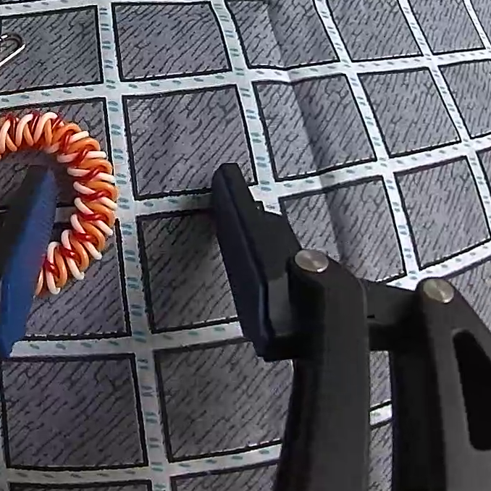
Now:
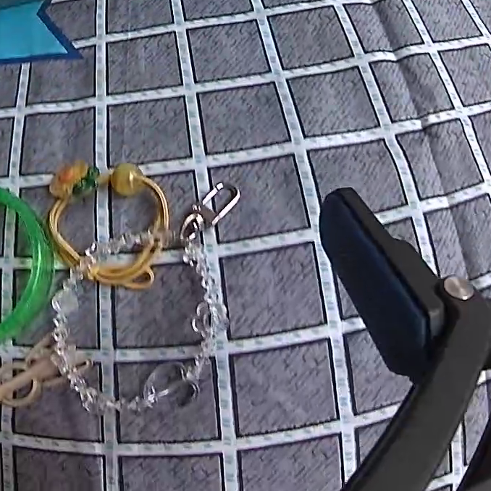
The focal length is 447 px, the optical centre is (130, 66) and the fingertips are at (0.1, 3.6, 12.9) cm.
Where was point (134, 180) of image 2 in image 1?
out of view
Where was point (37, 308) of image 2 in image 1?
out of view
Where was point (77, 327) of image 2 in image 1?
out of view
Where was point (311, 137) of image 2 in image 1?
out of view
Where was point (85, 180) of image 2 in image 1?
out of view
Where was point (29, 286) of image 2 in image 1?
out of view
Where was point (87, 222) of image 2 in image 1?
out of view
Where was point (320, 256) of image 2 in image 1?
[113, 117]
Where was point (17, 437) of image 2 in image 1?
out of view
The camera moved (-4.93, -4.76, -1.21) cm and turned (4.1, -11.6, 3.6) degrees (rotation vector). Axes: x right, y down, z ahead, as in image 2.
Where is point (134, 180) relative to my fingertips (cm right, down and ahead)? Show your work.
Same point in image 1: out of view, so can't triangulate
Depth ≈ 17.9 cm
Right of the camera = (x − centre x) × depth / focal length = (134 − 130) × 17.9 / 447 = 0.2 cm
Down from the camera = (y − centre y) × depth / focal length = (180 − 66) × 17.9 / 447 = 4.6 cm
From the fingertips = (right, down, depth) − fingertips = (0.2, 4.6, 17.9) − (0.1, 3.6, 12.9) = (0.1, 1.0, 5.0) cm
Between the fingers? no
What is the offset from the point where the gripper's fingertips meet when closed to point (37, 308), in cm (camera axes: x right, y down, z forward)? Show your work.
Same point in image 1: out of view, so can't triangulate
Depth ≈ 15.2 cm
Right of the camera ≈ -3.6 cm
Down from the camera ≈ 9.3 cm
From the fingertips = (right, down, depth) − fingertips = (-3.6, 9.3, 15.2) − (0.1, 3.6, 12.9) = (-3.7, 5.7, 2.3) cm
Between the fingers? no
